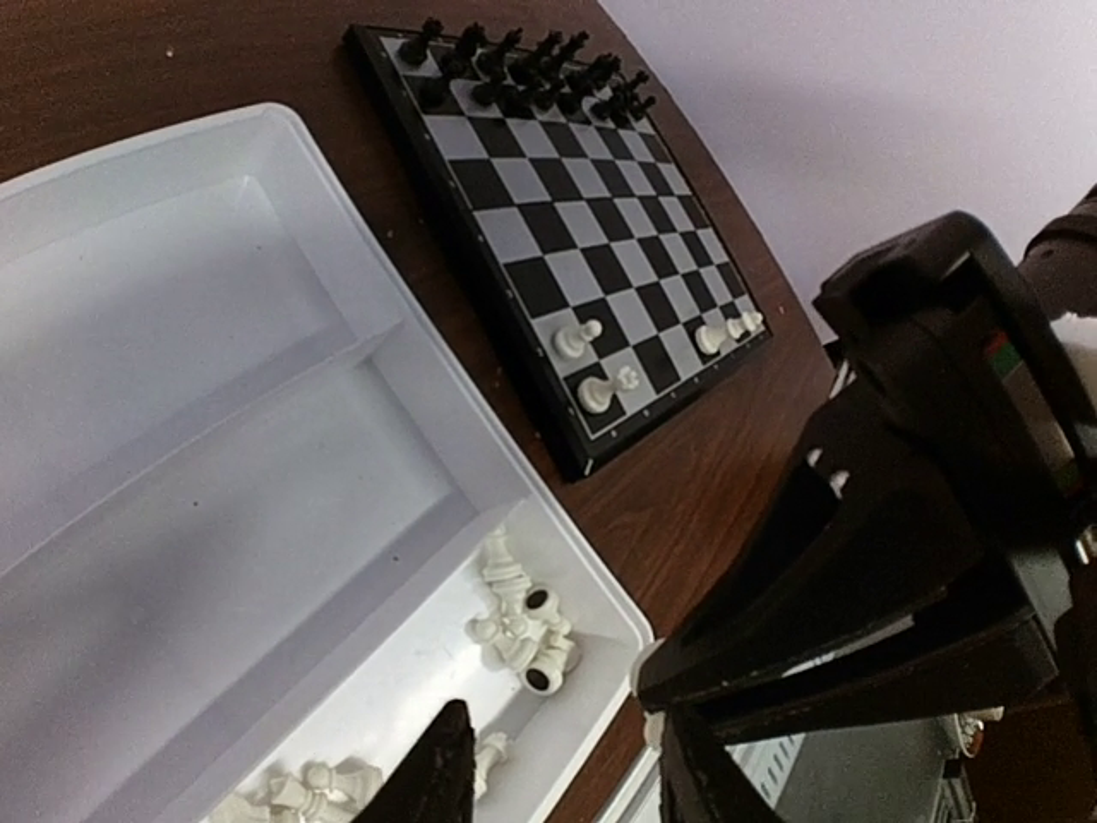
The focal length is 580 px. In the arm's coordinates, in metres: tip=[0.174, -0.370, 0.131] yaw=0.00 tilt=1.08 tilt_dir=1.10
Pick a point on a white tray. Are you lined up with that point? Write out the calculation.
White tray: at (257, 479)
Spot straight below the gripper: (346, 701)
Error right in the picture ≈ -0.042 m
Error up in the picture ≈ 0.070 m
Picture right, in the arm's axes = (cos(yaw), sin(yaw)) = (cos(0.00), sin(0.00)) = (1.000, 0.000)
Picture up, in the arm's axes = (-sin(yaw), cos(yaw)) = (0.000, 1.000)
Move = error right × picture right + error up × picture up = -0.042 × (1.000, 0.000) + 0.070 × (0.000, 1.000) = (-0.042, 0.070) m
Goal = tip + move = (0.174, -0.370) + (-0.042, 0.070) = (0.132, -0.300) m
Length of the move = √((-0.042)² + 0.070²) = 0.082 m
Lined up (within 0.02 m)? 0.082 ≥ 0.02, so no
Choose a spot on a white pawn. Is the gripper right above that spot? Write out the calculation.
White pawn: at (595, 393)
Spot straight below the gripper: (346, 701)
Error right in the picture ≈ 0.095 m
Error up in the picture ≈ 0.146 m
Picture right, in the arm's axes = (cos(yaw), sin(yaw)) = (cos(0.00), sin(0.00)) = (1.000, 0.000)
Picture up, in the arm's axes = (-sin(yaw), cos(yaw)) = (0.000, 1.000)
Move = error right × picture right + error up × picture up = 0.095 × (1.000, 0.000) + 0.146 × (0.000, 1.000) = (0.095, 0.146) m
Goal = tip + move = (0.174, -0.370) + (0.095, 0.146) = (0.269, -0.224) m
Length of the move = √(0.095² + 0.146²) = 0.174 m
Lined up (within 0.02 m)? 0.174 ≥ 0.02, so no
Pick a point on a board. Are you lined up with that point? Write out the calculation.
Board: at (569, 218)
Spot straight below the gripper: (346, 701)
Error right in the picture ≈ 0.079 m
Error up in the picture ≈ 0.260 m
Picture right, in the arm's axes = (cos(yaw), sin(yaw)) = (cos(0.00), sin(0.00)) = (1.000, 0.000)
Picture up, in the arm's axes = (-sin(yaw), cos(yaw)) = (0.000, 1.000)
Move = error right × picture right + error up × picture up = 0.079 × (1.000, 0.000) + 0.260 × (0.000, 1.000) = (0.079, 0.260) m
Goal = tip + move = (0.174, -0.370) + (0.079, 0.260) = (0.253, -0.110) m
Length of the move = √(0.079² + 0.260²) = 0.272 m
Lined up (within 0.02 m)? 0.272 ≥ 0.02, so no
